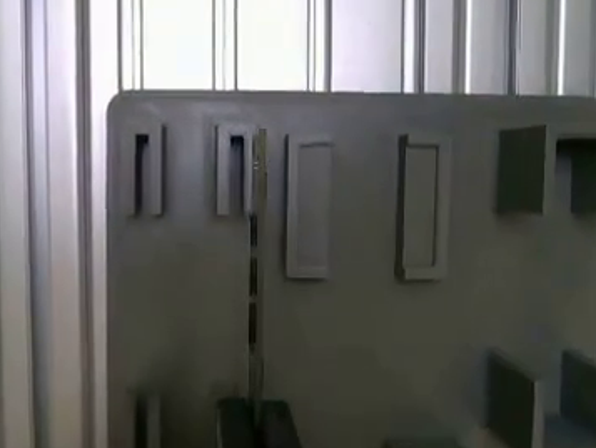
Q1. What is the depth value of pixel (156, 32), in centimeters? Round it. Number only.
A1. 27

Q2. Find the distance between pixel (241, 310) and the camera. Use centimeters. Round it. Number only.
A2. 27

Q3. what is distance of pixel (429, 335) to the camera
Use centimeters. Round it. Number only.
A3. 29

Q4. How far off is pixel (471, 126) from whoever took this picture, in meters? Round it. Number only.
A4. 0.28

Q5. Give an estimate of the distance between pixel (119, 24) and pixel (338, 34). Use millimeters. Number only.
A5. 92

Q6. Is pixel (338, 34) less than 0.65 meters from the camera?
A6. yes

